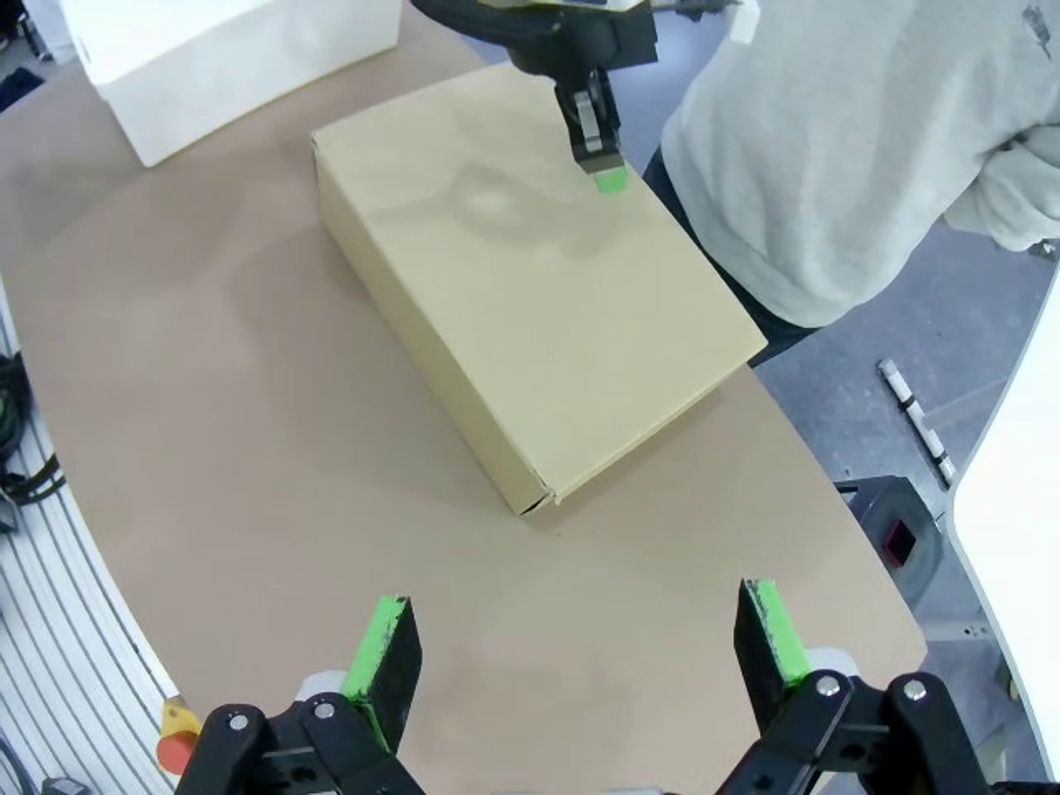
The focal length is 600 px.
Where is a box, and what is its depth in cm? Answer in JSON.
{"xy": [557, 310], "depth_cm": 41.1}
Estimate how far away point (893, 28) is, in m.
0.36
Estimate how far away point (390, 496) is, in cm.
47.3
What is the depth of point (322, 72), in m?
0.57
